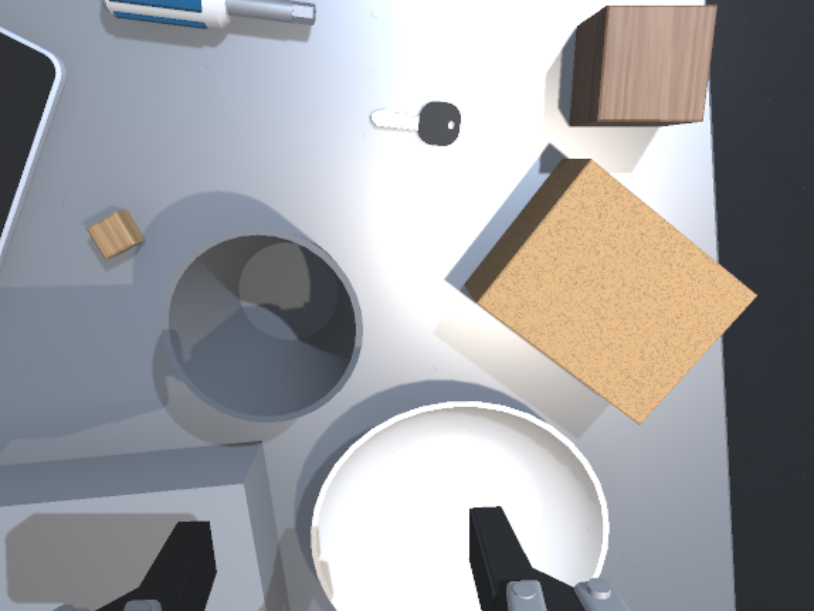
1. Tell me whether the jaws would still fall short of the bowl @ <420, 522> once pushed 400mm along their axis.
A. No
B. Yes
A. No
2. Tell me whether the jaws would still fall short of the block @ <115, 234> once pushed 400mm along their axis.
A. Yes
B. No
B. No
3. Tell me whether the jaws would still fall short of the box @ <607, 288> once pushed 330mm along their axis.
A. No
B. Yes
A. No
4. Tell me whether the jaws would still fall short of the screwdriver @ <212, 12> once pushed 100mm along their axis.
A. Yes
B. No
A. Yes
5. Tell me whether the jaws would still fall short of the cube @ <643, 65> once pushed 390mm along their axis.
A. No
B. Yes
A. No
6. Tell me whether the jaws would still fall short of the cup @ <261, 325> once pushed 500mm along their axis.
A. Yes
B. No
B. No
